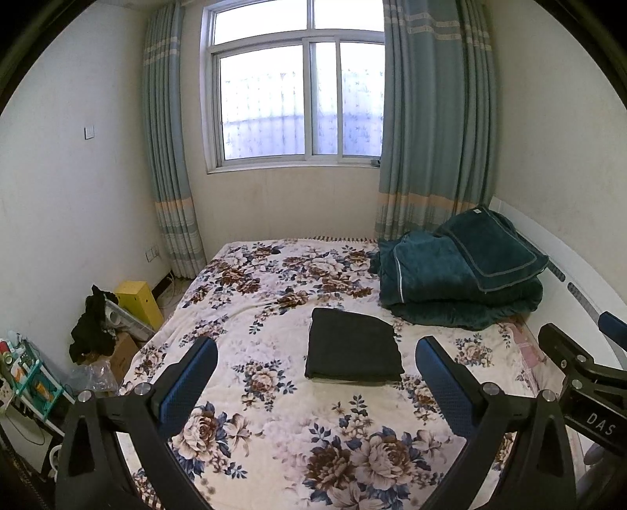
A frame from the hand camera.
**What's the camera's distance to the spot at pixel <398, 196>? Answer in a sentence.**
From the lens, the spot at pixel <398, 196> is about 149 cm away.

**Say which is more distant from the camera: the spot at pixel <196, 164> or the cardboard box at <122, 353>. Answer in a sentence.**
Seen from the camera, of the spot at pixel <196, 164> and the cardboard box at <122, 353> the further one is the spot at pixel <196, 164>.

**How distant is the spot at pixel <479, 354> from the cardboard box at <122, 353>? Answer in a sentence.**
Going straight from the cardboard box at <122, 353> to the spot at pixel <479, 354> covers 189 cm.

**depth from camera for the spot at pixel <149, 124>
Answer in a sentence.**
The spot at pixel <149, 124> has a depth from the camera of 129 cm.

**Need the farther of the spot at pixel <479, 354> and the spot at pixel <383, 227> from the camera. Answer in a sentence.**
Of the spot at pixel <479, 354> and the spot at pixel <383, 227>, the camera is farther from the spot at pixel <383, 227>.

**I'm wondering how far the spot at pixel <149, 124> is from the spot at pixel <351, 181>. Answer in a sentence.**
The real-world distance between the spot at pixel <351, 181> and the spot at pixel <149, 124> is approximately 164 cm.

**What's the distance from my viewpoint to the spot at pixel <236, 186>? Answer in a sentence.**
Seen from the camera, the spot at pixel <236, 186> lies at a depth of 167 cm.

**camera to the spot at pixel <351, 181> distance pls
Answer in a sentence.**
From the viewpoint of this photo, the spot at pixel <351, 181> is 155 cm away.

